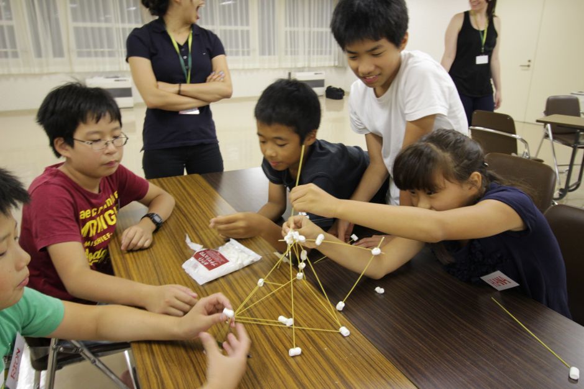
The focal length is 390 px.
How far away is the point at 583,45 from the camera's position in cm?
697

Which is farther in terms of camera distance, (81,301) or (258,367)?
(81,301)

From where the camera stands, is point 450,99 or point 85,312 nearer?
point 85,312

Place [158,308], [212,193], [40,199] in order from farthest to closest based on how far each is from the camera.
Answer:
[212,193]
[40,199]
[158,308]

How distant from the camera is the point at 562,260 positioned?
1235 millimetres

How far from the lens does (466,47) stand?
366cm

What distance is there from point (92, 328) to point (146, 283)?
0.18 metres

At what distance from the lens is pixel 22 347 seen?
42.2 inches

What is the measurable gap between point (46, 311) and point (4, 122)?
7634 mm

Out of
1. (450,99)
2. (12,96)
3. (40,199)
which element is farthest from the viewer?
(12,96)

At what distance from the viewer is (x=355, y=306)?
42.2 inches

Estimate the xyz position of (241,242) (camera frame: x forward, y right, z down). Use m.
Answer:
(1.41, -0.18, 0.17)

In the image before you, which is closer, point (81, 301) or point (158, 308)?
point (158, 308)

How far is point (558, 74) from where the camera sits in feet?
24.4

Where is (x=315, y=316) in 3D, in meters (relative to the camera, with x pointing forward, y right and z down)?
(1.00, 0.06, 0.31)

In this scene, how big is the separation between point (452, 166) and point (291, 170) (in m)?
0.68

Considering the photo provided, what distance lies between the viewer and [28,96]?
7.85 metres

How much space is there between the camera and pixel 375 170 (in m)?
1.82

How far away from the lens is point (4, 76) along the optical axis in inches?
298

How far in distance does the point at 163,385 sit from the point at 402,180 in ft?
2.91

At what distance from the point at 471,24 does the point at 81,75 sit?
25.1ft

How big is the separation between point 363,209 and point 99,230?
3.29ft

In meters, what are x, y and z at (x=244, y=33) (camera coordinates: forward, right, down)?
(9.52, -1.16, -3.94)
